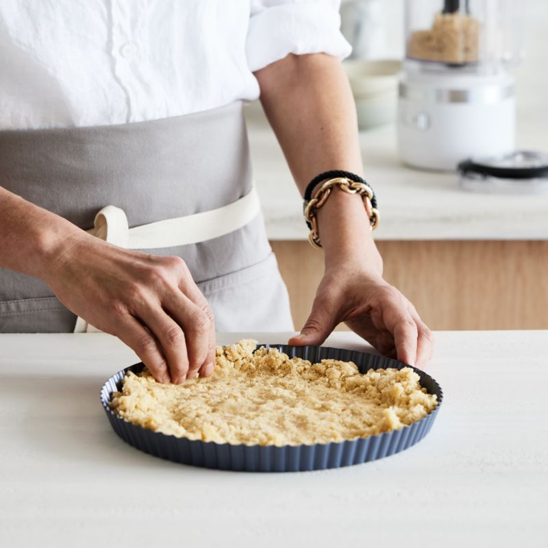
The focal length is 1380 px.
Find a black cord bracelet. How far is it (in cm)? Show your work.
Position in the image: (332, 176)
Edges: (308, 183), (370, 185)
Size in the image = sqrt((370 - 308)^2 + (185 - 183)^2) = 62 px
Real size: about 5.9 cm
Distance from the camera = focal length * real size / size in the image = 1380 * 5.9 / 62 = 131.3 cm
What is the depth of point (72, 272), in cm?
106.5
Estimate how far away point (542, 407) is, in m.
1.05
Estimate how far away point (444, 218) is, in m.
1.71
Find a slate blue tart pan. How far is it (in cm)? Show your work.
Position in the image: (270, 451)
Edges: (122, 438), (435, 416)
Size in the image = sqrt((435 - 122)^2 + (438 - 416)^2) = 314 px
Real size: about 21.8 cm
Distance from the camera = focal length * real size / size in the image = 1380 * 21.8 / 314 = 95.8 cm
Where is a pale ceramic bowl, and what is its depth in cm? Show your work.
Position in the image: (374, 90)
Edges: (371, 61), (377, 125)
Size in the image = sqrt((377 - 371)^2 + (125 - 61)^2) = 64 px
Real size: about 10.3 cm
Distance from the camera = focal length * real size / size in the image = 1380 * 10.3 / 64 = 222.1 cm
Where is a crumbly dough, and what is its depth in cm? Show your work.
Position in the image: (275, 400)
Edges: (113, 403), (433, 400)
Size in the image = sqrt((433 - 113)^2 + (403 - 400)^2) = 320 px
Real size: about 23.9 cm
Distance from the camera = focal length * real size / size in the image = 1380 * 23.9 / 320 = 103.1 cm
